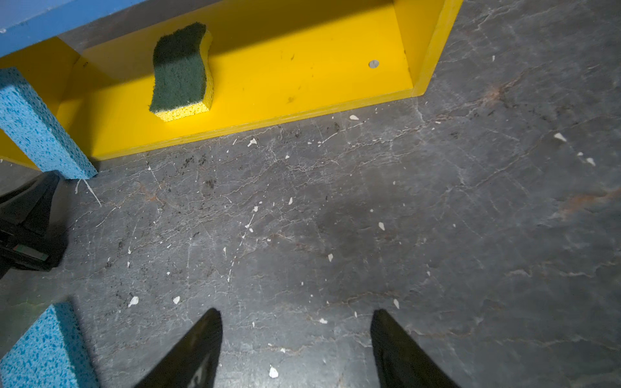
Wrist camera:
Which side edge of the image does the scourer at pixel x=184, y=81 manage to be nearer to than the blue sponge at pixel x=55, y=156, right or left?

right

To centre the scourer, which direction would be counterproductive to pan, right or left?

right

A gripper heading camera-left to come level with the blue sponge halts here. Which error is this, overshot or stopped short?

stopped short

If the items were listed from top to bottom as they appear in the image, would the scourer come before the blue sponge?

yes

